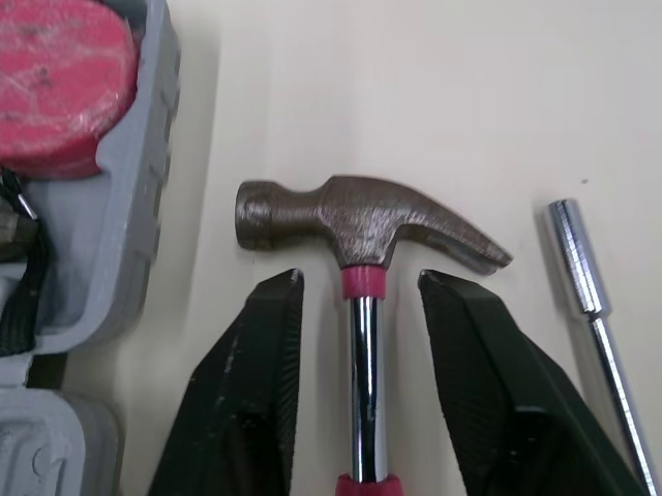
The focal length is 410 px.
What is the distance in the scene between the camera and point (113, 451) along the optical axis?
3.77 inches

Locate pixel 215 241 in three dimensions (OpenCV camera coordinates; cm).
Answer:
(-3.5, -0.3, 12.1)

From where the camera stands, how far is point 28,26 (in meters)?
0.123

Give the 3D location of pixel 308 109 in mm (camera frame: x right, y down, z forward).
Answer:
(-8, -47, 134)

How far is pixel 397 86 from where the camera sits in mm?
135

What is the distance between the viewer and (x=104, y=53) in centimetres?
11.8

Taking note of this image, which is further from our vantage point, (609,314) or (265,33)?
(265,33)

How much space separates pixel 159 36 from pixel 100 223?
0.059 meters

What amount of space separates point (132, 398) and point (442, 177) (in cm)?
10.9

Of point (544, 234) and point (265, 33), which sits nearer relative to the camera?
point (544, 234)

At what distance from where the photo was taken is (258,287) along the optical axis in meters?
0.088

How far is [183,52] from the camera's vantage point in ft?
0.467

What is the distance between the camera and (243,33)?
0.469 ft

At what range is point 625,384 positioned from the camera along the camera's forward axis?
0.101 metres

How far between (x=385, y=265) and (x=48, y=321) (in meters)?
0.092

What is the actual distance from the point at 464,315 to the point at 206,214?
0.273 ft

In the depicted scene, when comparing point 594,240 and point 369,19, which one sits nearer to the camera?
point 594,240

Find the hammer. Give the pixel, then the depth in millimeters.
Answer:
[363,222], 107 millimeters
